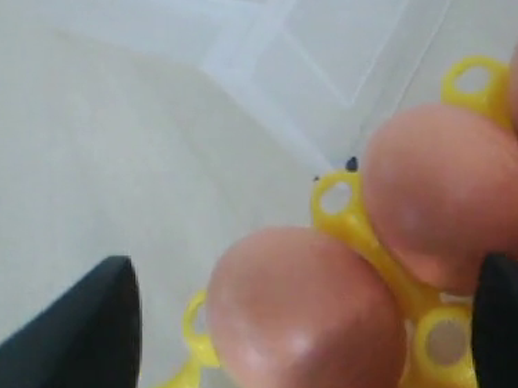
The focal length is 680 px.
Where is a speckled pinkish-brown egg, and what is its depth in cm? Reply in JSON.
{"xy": [305, 322], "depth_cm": 15.0}
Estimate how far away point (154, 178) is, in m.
0.289
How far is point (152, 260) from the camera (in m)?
0.267
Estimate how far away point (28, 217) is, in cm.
31.4
